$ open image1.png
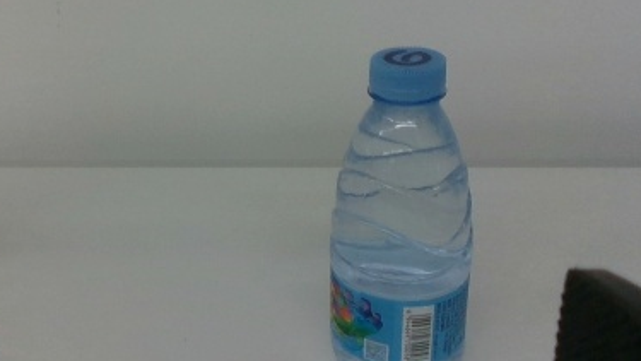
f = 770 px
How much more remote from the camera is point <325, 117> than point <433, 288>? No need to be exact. 309mm
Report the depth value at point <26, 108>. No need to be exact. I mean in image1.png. 648mm
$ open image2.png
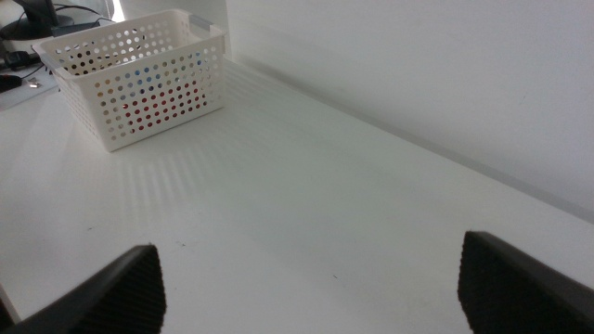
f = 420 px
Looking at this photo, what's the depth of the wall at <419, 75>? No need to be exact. 713mm
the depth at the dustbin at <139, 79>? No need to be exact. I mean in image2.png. 659mm
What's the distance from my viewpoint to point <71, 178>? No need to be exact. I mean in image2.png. 646mm
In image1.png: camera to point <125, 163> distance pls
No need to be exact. 675mm
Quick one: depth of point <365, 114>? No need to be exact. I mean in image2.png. 836mm
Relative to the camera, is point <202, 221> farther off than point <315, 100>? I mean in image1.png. no
